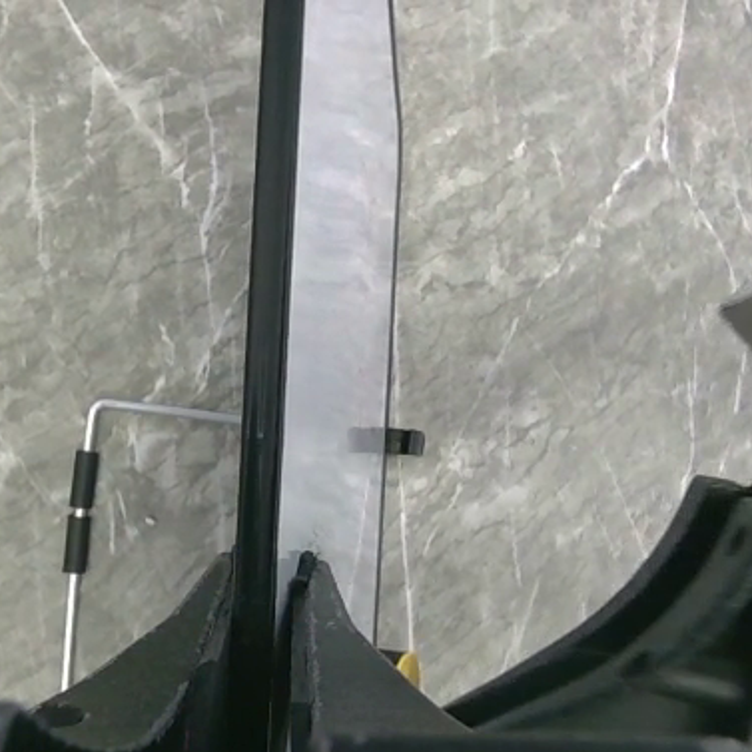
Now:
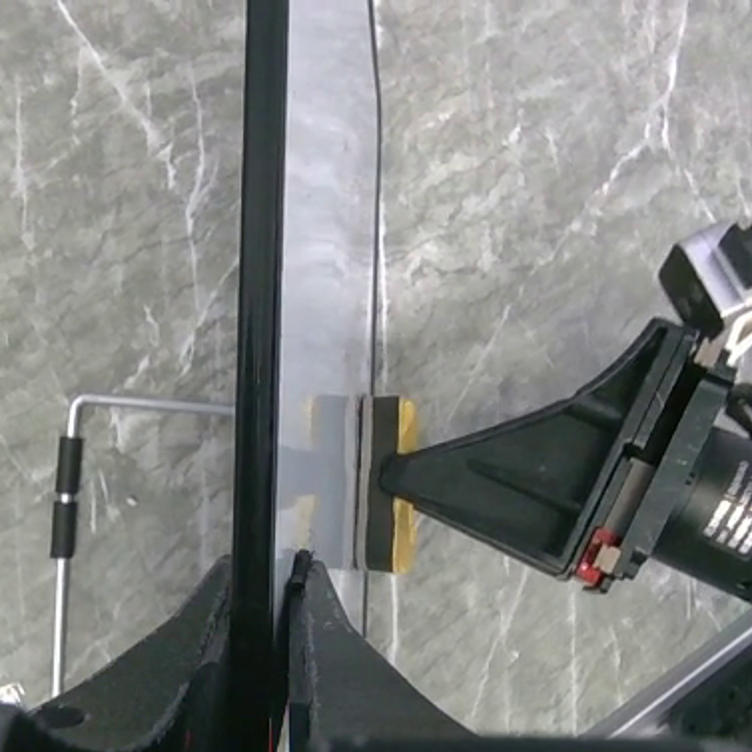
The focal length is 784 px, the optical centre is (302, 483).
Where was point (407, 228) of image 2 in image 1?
[417, 243]
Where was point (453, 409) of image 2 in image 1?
[464, 423]
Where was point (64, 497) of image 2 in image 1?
[79, 511]
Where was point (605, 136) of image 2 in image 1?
[607, 150]
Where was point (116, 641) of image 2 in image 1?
hidden
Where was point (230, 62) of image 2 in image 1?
[241, 81]
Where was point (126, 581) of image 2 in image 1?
[146, 601]
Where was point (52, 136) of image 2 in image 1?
[67, 156]
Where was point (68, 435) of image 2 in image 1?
[84, 449]
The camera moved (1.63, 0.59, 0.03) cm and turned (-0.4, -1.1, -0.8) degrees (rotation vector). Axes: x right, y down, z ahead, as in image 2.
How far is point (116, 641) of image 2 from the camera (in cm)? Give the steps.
Same point in image 1: hidden, so can't triangulate
Estimated depth ≈ 37.3 cm
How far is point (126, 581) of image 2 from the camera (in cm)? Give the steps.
Same point in image 1: (146, 601)
Lens distortion: small
Corrected for the turn = (146, 601) rotated by (0.4, 1.1, 0.8) degrees = (160, 593)
Parallax in x = 160 − 126 = 34 px
Pixels from centre = 160 − 302 = -142 px
Depth = (focal length × move right − pixels from centre × move ahead) ÷ parallax = (784 × 1.63 − (-142) × 0.03) ÷ 34 = (1277.92 − (-4.26)) ÷ 34 = 1282.18 ÷ 34 = 37.7 cm
